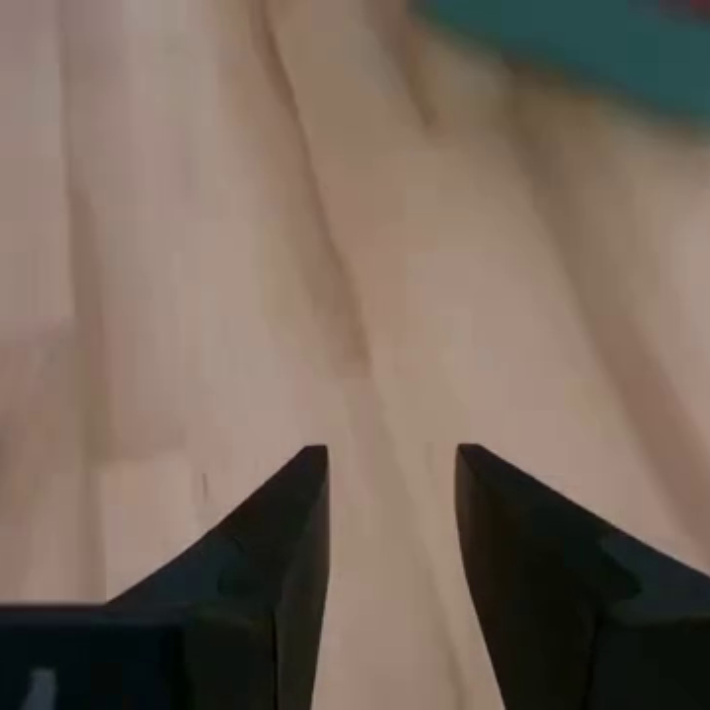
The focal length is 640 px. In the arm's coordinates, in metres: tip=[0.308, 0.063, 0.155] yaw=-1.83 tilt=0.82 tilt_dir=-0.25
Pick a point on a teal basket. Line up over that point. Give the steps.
Teal basket: at (695, 56)
Spot straight below the gripper: (369, 586)
Gap right in the picture ≈ 0.180 m
Gap up in the picture ≈ 0.267 m
Picture right, in the arm's axes = (cos(yaw), sin(yaw)) = (cos(-1.83), sin(-1.83)) = (-0.256, -0.967)
Picture up, in the arm's axes = (-sin(yaw), cos(yaw)) = (0.967, -0.256)
Move = gap right × picture right + gap up × picture up = 0.180 × (-0.256, -0.967) + 0.267 × (0.967, -0.256) = (0.212, -0.242) m
Target = tip + move = (0.308, 0.063) + (0.212, -0.242) = (0.520, -0.179) m
Distance to move = √(0.212² + (-0.242)²) = 0.322 m
Lined up before the move (within 0.02 m)? 0.322 ≥ 0.02, so no
